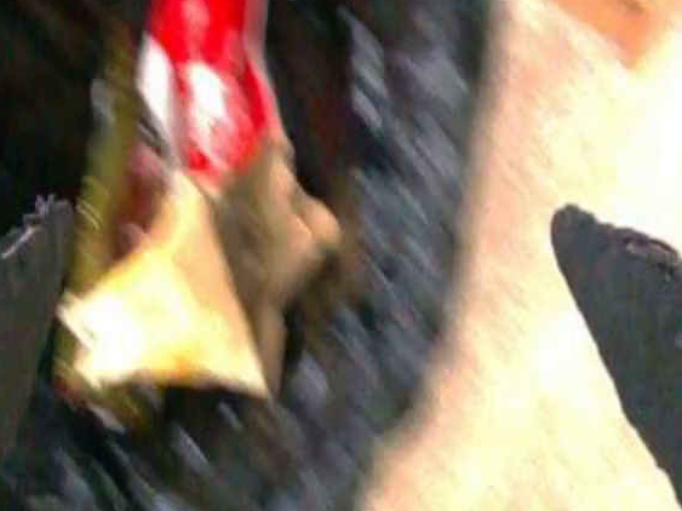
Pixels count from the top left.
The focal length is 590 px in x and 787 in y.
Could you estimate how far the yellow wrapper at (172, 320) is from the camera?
272 millimetres
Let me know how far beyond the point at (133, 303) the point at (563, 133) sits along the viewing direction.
267 millimetres
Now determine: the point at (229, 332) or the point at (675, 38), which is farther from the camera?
the point at (675, 38)
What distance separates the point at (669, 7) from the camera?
546 millimetres
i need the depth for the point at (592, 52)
558 millimetres
